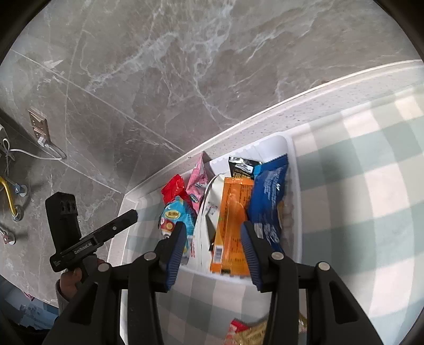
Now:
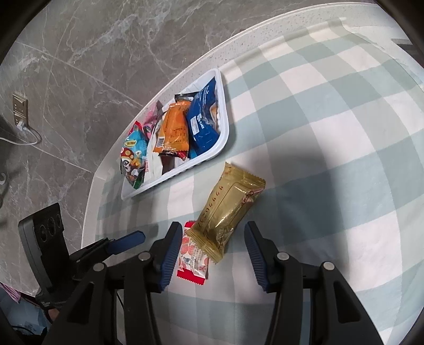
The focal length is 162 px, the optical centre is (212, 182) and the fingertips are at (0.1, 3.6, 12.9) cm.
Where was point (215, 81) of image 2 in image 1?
[286, 161]
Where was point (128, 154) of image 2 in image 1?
[169, 228]
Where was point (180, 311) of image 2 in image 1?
out of view
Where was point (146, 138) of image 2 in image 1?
[192, 212]
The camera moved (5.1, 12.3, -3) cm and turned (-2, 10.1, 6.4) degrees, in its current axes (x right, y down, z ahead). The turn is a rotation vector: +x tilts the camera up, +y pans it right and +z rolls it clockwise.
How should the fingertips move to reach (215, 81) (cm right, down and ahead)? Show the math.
Same point in image 1: (286, 161)
Lens distortion: too large to triangulate
Estimated depth: about 22.1 cm
Right of the camera: about 0.4 cm
Down from the camera: about -15.9 cm
Offset = (right, down, depth) - fingertips = (0.4, -15.9, 22.1) - (0.1, 3.6, 12.9) = (0.3, -19.5, 9.2) cm
Is that point where the fingertips would close? no
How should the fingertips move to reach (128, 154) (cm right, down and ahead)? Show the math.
Same point in image 1: (169, 228)
Lens distortion: too large to triangulate
Estimated depth: about 25.9 cm
Right of the camera: about -15.2 cm
Down from the camera: about -5.0 cm
Offset = (right, down, depth) - fingertips = (-15.2, -5.0, 25.9) - (0.1, 3.6, 12.9) = (-15.3, -8.6, 13.0) cm
Is that point where the fingertips would close? no
